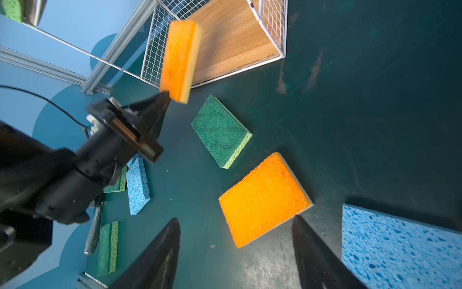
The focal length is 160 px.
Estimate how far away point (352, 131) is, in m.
0.182
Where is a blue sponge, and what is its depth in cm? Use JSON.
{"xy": [137, 183], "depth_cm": 43.2}
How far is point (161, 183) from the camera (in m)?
0.387
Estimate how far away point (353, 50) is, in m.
0.196
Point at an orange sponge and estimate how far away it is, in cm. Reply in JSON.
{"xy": [268, 197], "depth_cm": 20.7}
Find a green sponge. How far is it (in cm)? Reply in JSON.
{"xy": [223, 134], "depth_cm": 27.1}
